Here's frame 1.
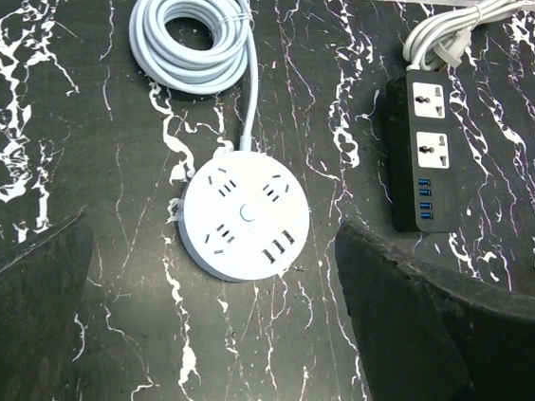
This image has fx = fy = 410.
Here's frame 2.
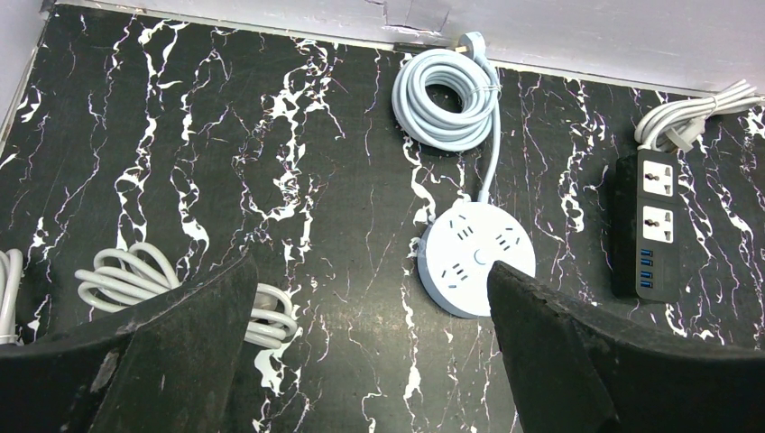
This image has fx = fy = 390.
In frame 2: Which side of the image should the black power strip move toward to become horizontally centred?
left
